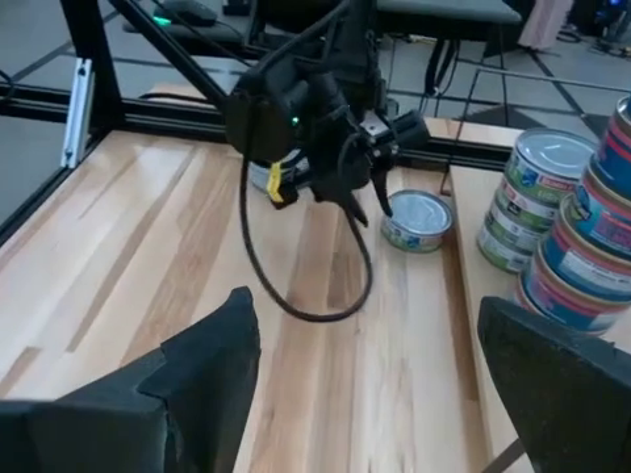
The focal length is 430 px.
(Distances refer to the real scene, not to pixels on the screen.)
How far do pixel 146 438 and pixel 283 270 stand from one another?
0.432 metres

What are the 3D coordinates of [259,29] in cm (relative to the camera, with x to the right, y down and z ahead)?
(-5.0, -18.5, 38.3)

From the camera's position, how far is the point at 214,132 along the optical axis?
2.184 feet

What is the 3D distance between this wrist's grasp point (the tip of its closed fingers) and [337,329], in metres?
0.331

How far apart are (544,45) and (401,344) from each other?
3.759m

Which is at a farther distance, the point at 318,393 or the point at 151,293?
the point at 151,293

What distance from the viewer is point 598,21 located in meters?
3.960

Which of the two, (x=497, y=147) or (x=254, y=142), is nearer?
(x=254, y=142)

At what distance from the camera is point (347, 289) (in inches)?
18.48

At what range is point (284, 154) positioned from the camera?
0.361 m

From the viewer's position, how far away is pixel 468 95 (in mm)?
2640

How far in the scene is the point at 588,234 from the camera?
0.944ft

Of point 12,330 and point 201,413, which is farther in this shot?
point 12,330

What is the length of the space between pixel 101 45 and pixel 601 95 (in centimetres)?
344.8

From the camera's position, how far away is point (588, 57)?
141.98 inches

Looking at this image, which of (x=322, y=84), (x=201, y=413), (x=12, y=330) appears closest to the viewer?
(x=201, y=413)

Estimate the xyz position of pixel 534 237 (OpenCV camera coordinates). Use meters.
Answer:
(0.209, 0.001, 0.397)

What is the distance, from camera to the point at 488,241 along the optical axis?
0.446 meters

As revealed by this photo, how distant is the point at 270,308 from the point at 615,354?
391 millimetres

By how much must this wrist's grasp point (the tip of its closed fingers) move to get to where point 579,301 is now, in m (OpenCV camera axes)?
(0.186, 0.031, 0.206)

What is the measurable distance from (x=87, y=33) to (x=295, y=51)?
0.387 metres

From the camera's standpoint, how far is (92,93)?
24.44 inches

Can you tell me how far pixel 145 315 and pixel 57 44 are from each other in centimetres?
326.1

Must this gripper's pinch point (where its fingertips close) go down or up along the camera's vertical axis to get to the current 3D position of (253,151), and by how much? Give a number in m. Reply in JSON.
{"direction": "up", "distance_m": 0.092}

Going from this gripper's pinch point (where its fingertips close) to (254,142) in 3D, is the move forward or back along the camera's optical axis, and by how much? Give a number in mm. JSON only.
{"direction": "forward", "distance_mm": 256}

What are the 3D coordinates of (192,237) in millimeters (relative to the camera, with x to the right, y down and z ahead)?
(-146, 1, 516)

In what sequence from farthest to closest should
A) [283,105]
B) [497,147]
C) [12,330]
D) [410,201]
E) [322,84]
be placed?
[497,147], [410,201], [12,330], [322,84], [283,105]
